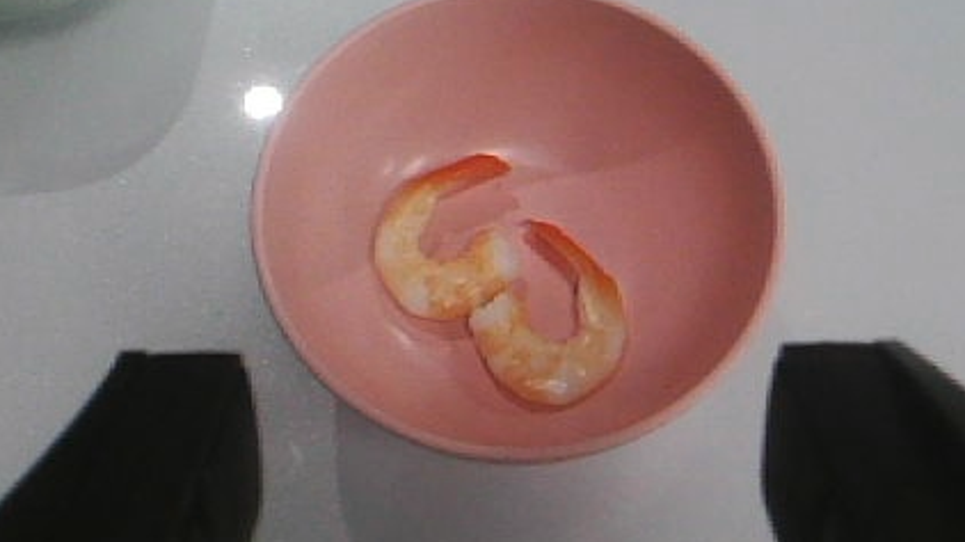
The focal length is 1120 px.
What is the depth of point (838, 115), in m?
0.37
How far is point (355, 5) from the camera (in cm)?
39.2
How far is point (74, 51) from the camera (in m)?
0.38
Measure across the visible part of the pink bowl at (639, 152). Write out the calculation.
Real span ≈ 13.3 cm
Edges: (252, 221), (780, 221)
Span in pixels = 780 − 252 = 528 px
